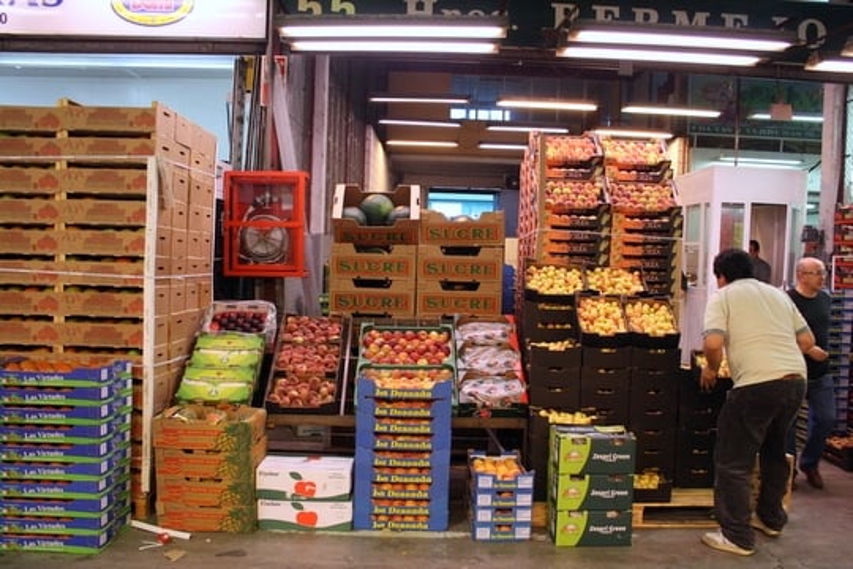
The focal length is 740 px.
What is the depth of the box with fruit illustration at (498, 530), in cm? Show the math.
Endpoints: (471, 532), (531, 532)
Actual span: about 37.5 cm
Span in pixels = 531 - 471 = 60 px
Distance = focal length * actual span / span in pixels = 740 * 37.5 / 60 = 462.5 cm
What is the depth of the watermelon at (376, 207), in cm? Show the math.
Endpoints: (359, 208), (394, 208)
Actual span: about 29.6 cm
Span in pixels = 394 - 359 = 35 px
Distance = focal length * actual span / span in pixels = 740 * 29.6 / 35 = 625.8 cm
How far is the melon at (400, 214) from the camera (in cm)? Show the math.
Endpoints: (387, 217), (410, 210)
Actual span: about 20.3 cm
Span in pixels = sqrt((410 - 387)^2 + (217 - 210)^2) = 24 px
Distance = focal length * actual span / span in pixels = 740 * 20.3 / 24 = 625.9 cm
